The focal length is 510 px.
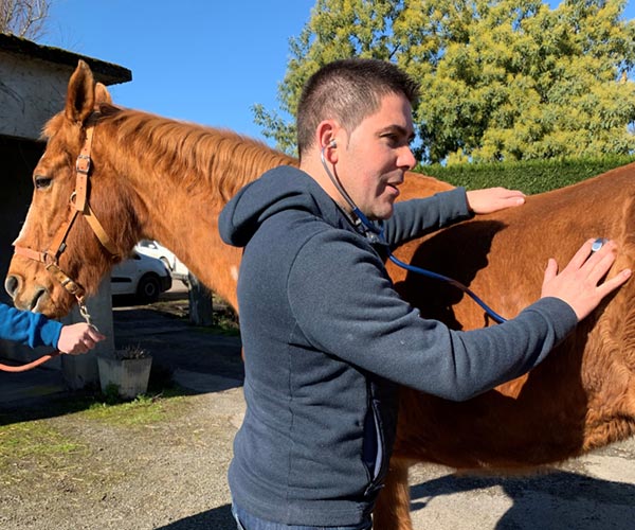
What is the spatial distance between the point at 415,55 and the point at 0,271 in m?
15.9

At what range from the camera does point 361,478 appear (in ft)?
4.09

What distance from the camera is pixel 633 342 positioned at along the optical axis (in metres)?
1.47

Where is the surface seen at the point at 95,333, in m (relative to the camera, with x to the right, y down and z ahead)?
(-1.12, 0.34, 2.58)

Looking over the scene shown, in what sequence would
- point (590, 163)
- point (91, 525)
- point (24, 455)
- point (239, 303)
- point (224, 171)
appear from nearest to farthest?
point (239, 303) → point (224, 171) → point (91, 525) → point (24, 455) → point (590, 163)

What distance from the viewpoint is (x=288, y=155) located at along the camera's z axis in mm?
2402

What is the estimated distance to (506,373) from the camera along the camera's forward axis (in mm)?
1136

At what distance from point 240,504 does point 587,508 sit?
351cm

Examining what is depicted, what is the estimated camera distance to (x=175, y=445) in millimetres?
5039

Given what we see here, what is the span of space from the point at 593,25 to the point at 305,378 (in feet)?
73.8

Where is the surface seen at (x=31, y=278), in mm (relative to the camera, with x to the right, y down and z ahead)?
(-1470, 68, 2623)

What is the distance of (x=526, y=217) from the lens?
1810mm

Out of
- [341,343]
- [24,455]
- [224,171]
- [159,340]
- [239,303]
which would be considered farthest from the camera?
[159,340]

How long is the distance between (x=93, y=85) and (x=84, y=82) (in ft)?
0.19

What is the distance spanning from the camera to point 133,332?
11336mm

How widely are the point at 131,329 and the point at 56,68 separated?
7.29 meters

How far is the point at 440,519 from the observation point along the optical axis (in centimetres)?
365

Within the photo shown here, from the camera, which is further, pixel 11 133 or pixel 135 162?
pixel 11 133

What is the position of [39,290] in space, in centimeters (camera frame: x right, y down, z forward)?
(-144, 13, 264)

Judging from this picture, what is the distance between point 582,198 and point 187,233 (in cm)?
172

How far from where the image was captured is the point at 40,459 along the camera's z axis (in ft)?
15.3

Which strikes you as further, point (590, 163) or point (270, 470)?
point (590, 163)

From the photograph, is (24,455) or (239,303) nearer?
(239,303)
